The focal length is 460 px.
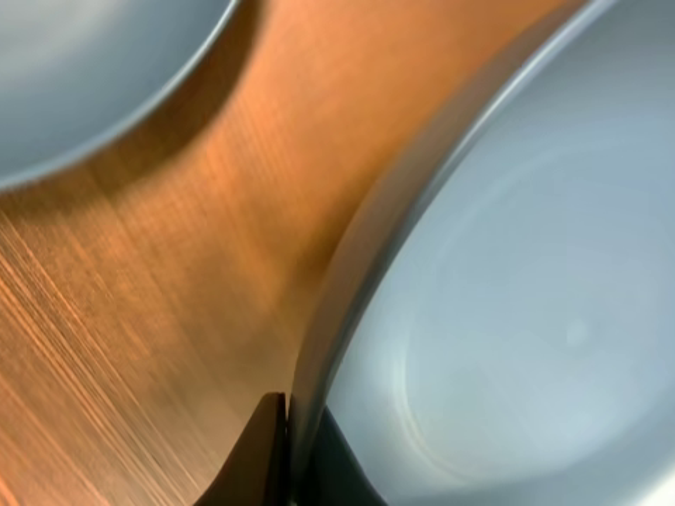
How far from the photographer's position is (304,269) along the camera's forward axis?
193mm

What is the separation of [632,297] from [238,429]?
16.0 centimetres

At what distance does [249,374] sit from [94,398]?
6.4 centimetres

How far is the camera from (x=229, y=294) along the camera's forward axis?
0.608 feet

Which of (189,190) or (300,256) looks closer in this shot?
(189,190)

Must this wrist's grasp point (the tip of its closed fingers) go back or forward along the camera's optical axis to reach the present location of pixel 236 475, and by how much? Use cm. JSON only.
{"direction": "back", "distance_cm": 3.4}

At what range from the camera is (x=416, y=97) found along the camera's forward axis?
0.190 m

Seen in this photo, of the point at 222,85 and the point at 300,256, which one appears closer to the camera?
the point at 222,85

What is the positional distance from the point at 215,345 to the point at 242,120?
9.2cm

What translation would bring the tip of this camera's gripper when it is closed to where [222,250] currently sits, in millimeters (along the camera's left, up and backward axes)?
(37, 35, -85)

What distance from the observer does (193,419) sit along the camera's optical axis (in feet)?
0.634

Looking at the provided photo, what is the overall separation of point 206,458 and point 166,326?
6.7 cm

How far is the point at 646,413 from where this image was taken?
16.4 cm

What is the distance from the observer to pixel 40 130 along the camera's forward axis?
0.425 ft

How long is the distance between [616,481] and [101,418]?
196mm

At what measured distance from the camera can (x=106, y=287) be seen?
16.9 centimetres

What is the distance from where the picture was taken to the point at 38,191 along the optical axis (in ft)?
0.504

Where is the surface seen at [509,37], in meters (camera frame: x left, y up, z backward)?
(-0.072, 0.090, -0.197)

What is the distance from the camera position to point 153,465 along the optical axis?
19.3 centimetres

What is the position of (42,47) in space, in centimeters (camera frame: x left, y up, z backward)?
(9.8, 6.9, -14.4)

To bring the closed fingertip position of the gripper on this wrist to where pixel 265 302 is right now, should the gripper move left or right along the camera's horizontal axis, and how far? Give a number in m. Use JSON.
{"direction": "left", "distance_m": 0.021}

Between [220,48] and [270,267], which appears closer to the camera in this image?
[220,48]

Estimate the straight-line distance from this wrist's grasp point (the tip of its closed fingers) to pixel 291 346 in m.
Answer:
0.106

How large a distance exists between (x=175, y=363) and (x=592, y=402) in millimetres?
155

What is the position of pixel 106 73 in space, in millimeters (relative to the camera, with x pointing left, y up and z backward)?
(74, 58, -140)
